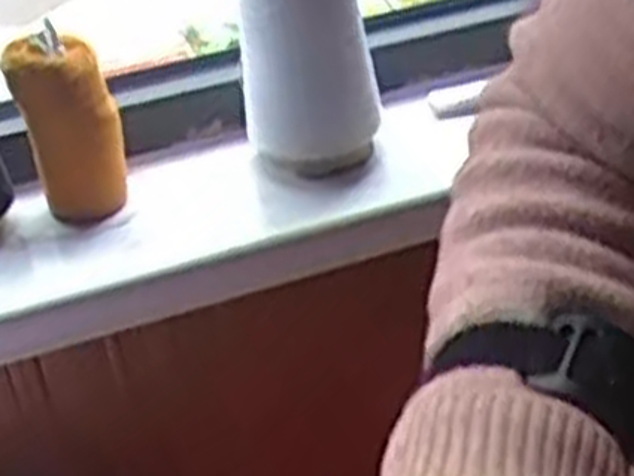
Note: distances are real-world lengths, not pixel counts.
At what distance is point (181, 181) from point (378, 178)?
0.440ft

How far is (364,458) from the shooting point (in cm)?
95.9

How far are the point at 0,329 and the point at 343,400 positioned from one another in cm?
31.9

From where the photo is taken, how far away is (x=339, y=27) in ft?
2.451

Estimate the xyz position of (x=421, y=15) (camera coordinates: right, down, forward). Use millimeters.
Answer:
(76, -161, 857)

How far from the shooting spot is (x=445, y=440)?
31.6 centimetres

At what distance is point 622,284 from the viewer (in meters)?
0.363

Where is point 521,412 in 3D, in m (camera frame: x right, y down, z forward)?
(0.055, 0.047, 0.320)

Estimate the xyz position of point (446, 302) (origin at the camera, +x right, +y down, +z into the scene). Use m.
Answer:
(0.042, 0.021, 0.385)

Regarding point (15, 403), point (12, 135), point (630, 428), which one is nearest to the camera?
point (630, 428)

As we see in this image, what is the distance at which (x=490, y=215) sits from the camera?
395mm

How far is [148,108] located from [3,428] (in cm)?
23.7

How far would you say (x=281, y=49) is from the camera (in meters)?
0.736

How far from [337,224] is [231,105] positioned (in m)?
0.164

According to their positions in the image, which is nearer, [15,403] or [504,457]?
[504,457]

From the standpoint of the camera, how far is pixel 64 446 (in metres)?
0.786

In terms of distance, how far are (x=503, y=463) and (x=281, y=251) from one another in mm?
432

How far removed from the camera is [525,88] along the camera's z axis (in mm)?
416

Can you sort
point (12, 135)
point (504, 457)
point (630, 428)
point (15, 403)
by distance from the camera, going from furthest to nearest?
point (12, 135)
point (15, 403)
point (630, 428)
point (504, 457)

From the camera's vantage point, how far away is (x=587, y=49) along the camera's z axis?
14.84 inches

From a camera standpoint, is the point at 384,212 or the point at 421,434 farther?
the point at 384,212

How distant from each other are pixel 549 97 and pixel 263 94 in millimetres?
368
